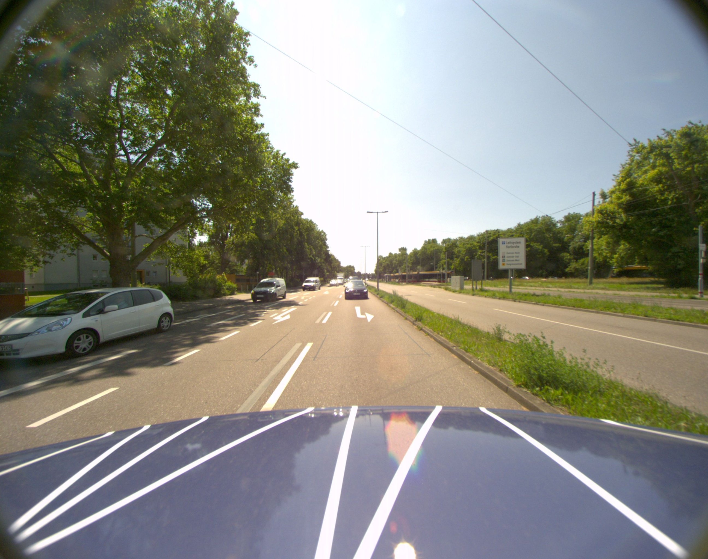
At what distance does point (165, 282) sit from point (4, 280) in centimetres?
4218

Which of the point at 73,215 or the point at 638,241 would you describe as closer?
the point at 73,215

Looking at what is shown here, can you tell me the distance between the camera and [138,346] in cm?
690

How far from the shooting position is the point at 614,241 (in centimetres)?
2505

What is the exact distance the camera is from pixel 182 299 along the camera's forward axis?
17.7m

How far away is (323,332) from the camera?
7.92 meters

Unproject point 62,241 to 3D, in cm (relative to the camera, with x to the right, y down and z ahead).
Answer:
(-2253, -309, 1910)

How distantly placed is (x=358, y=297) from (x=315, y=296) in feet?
21.3

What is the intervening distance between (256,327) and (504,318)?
9868mm

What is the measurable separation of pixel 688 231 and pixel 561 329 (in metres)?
26.5

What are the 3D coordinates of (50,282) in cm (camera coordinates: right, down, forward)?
(-4579, 1, 3736)

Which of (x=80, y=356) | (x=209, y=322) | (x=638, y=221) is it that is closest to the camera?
(x=80, y=356)

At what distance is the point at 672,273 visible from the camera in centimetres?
2330

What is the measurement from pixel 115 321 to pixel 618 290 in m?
34.1

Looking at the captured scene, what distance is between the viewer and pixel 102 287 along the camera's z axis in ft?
125

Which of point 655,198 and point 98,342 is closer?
point 98,342

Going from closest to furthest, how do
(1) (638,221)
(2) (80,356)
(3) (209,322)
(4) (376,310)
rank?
(2) (80,356), (3) (209,322), (4) (376,310), (1) (638,221)

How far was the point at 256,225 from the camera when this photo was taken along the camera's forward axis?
3456cm

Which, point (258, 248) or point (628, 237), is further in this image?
point (258, 248)

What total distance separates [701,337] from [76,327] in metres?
15.9

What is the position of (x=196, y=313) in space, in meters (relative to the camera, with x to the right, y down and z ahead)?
(-8.68, 1.69, 13.61)

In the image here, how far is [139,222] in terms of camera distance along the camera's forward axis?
13744 millimetres

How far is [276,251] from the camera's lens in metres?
41.9
